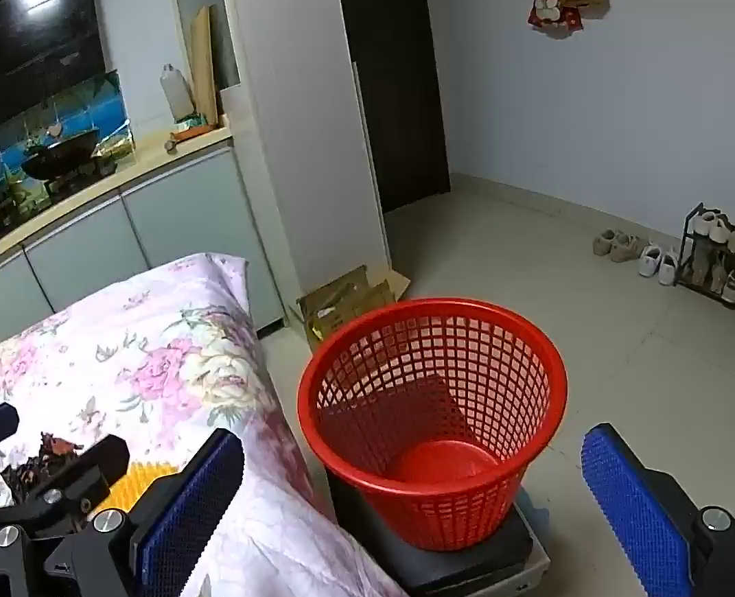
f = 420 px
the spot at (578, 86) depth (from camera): 61.2 inches.
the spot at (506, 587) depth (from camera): 15.8 inches.
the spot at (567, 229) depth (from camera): 72.8 inches.
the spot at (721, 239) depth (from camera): 43.2 inches.
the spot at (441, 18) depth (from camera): 76.9 inches.
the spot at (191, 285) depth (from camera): 19.7 inches.
